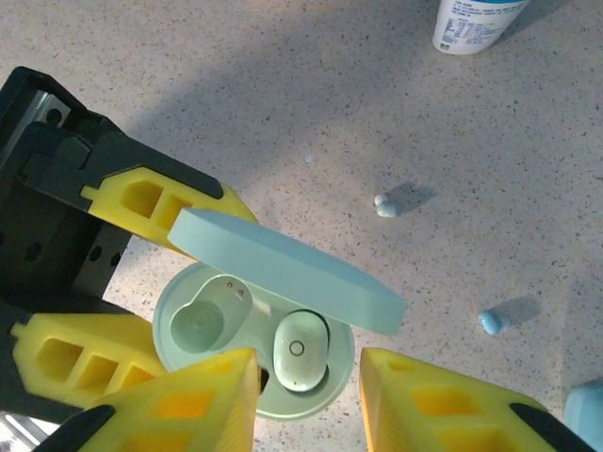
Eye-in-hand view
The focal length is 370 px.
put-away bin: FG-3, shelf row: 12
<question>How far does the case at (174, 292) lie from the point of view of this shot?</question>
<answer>About 10.4 cm</answer>
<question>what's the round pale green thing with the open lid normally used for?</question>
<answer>it's normally used to store and charge wireless earbuds.</answer>
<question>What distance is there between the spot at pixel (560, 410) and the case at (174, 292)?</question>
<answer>About 36.8 cm</answer>
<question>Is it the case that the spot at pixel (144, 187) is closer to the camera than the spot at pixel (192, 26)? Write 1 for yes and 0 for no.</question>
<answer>1</answer>
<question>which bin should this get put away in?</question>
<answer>bin FG-3</answer>
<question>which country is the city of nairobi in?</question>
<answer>kenya</answer>
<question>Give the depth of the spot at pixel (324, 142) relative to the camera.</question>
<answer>About 38.3 cm</answer>
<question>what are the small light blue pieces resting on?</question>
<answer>the speckled surface</answer>
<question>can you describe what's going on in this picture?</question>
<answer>an open pale green case sits on a speckled surface, with yellow gripper fingers around it. a couple of small light blue pieces lie on the surface, and part of a white container shows at the top. there's also a black mechanical frame on the left.</answer>
